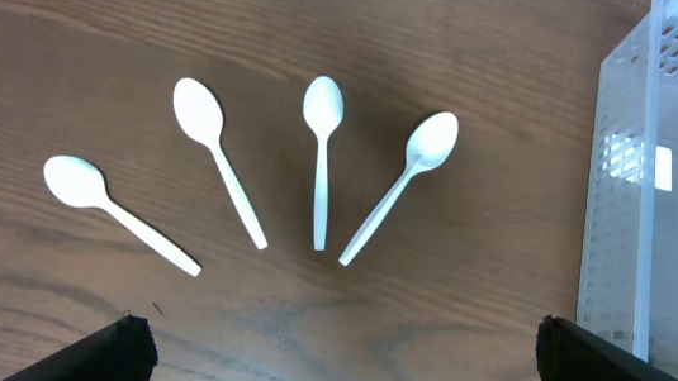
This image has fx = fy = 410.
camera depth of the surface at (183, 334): 0.323 m.
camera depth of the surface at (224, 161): 0.363 m.
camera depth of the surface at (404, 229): 0.360 m.
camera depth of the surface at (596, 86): 0.417 m.
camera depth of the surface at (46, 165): 0.352 m.
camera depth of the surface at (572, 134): 0.398 m.
